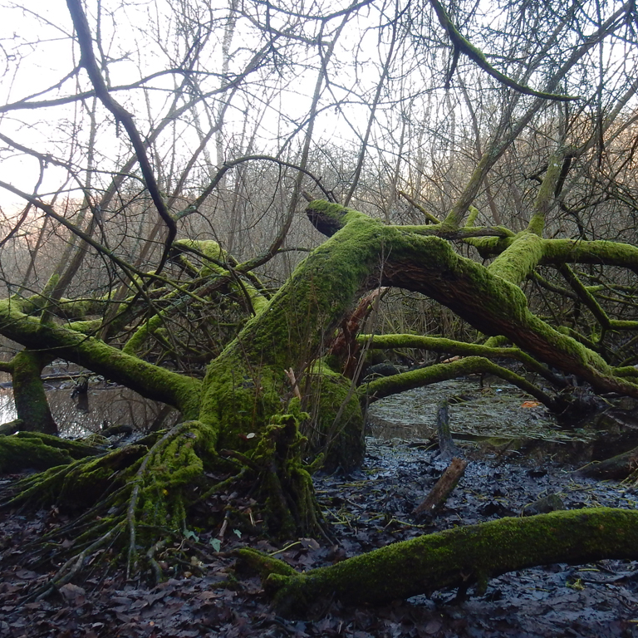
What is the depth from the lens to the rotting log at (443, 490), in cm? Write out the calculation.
Opposite edges: (463, 459), (420, 517)
Real size across the view ≈ 37.7 cm
Size in pixels = √((463 - 420)² + (517 - 459)²) = 72 px
Focal length ≈ 570 px
Distance = focal length × real size / size in pixels = 570 × 37.7 / 72 = 298.5 cm
